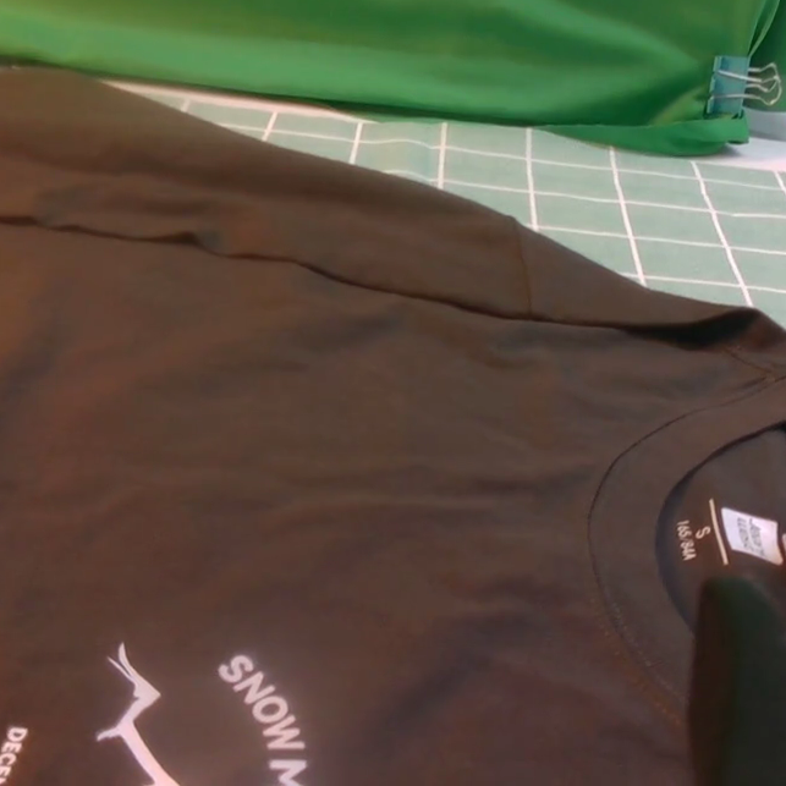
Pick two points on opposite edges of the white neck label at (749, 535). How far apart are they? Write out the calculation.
Real size ~ 1.9 cm
Edges: (722, 528), (779, 544)
Size in the image = sqrt((779 - 722)**2 + (544 - 528)**2) = 59 px
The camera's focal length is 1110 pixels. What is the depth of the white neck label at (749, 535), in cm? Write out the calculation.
Distance = focal length * real size / size in the image = 1110 * 1.9 / 59 = 35.7 cm
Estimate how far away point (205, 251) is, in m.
0.487
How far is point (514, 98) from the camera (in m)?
0.640
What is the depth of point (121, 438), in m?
0.375
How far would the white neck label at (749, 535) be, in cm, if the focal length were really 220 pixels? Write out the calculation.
Distance = focal length * real size / size in the image = 220 * 1.9 / 59 = 7.1 cm
